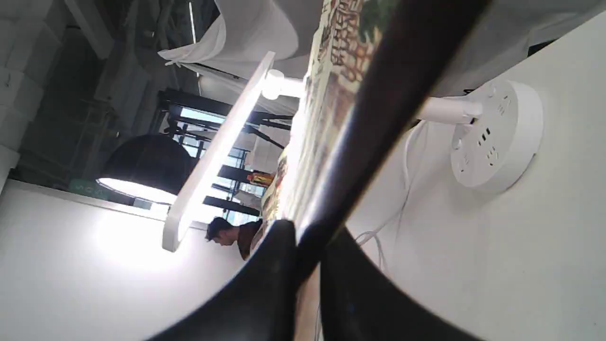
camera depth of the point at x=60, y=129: 450.7 cm
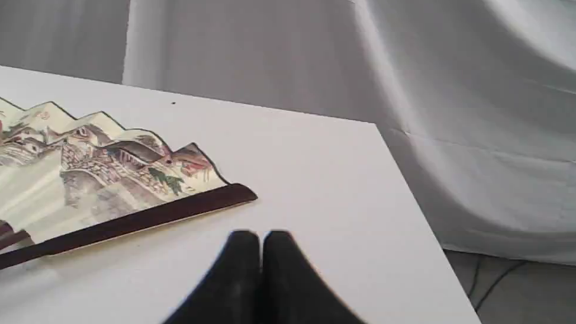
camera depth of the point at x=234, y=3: 134.2 cm
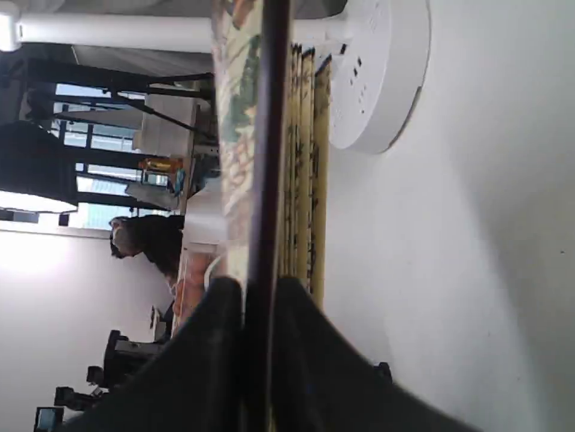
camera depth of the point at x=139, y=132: 283.5 cm
